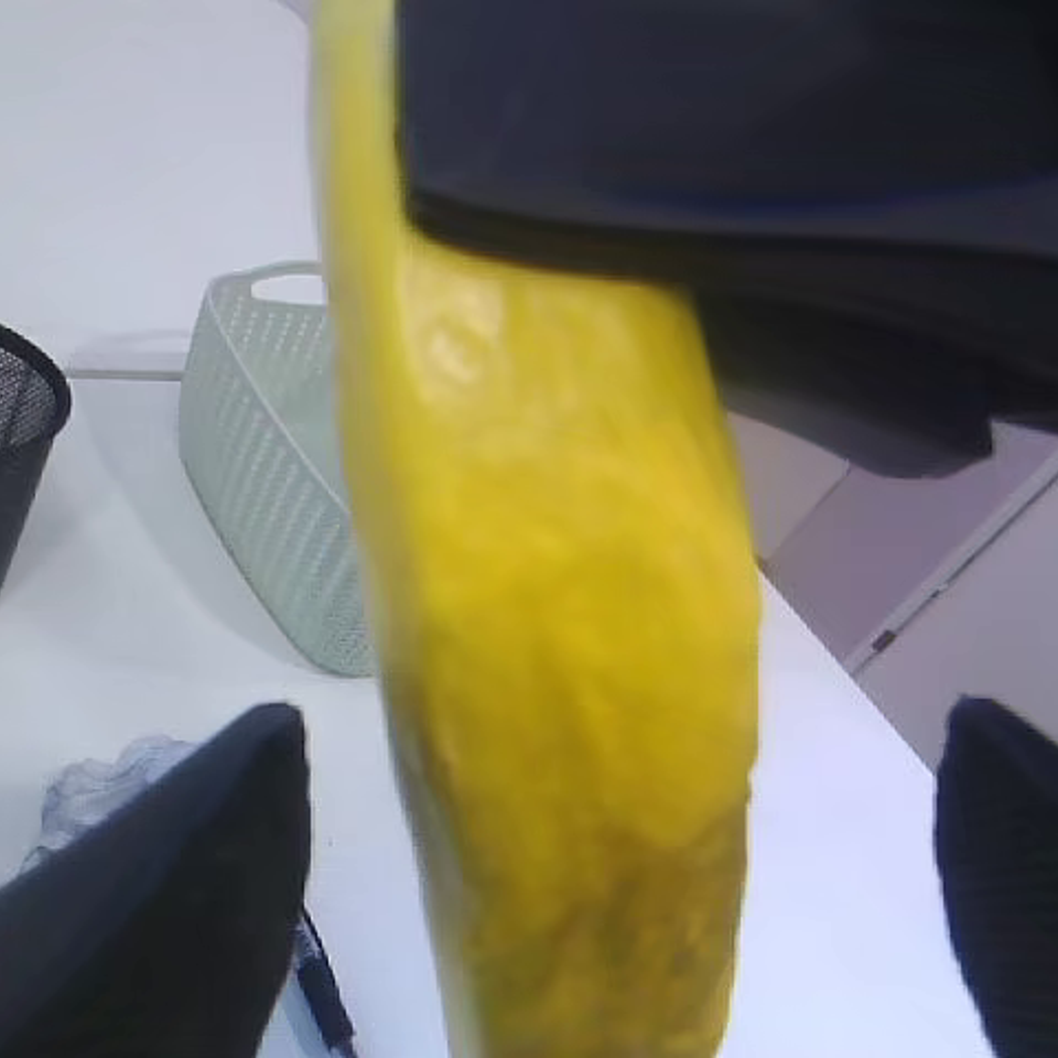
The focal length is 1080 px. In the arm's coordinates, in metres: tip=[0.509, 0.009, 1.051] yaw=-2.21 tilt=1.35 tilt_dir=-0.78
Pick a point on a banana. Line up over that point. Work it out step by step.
Banana: at (563, 664)
Going straight down, the gripper lands at: (625, 778)
Error right in the picture ≈ -0.021 m
Error up in the picture ≈ -0.015 m (measured parallel to the ground, though from here the point appears above the landing spot)
Picture right, in the arm's axes = (cos(yaw), sin(yaw)) = (cos(-2.21), sin(-2.21)) = (-0.597, -0.803)
Picture up, in the arm's axes = (-sin(yaw), cos(yaw)) = (0.803, -0.597)
Move = error right × picture right + error up × picture up = -0.021 × (-0.597, -0.803) + (-0.015) × (0.803, -0.597) = (0.000, 0.026) m
New position = tip + move = (0.509, 0.009) + (0.000, 0.026) = (0.509, 0.035) m
Distance to move = √(0.000² + 0.026²) = 0.026 m
Lined up before moving (within 0.02 m)? 0.026 ≥ 0.02, so no
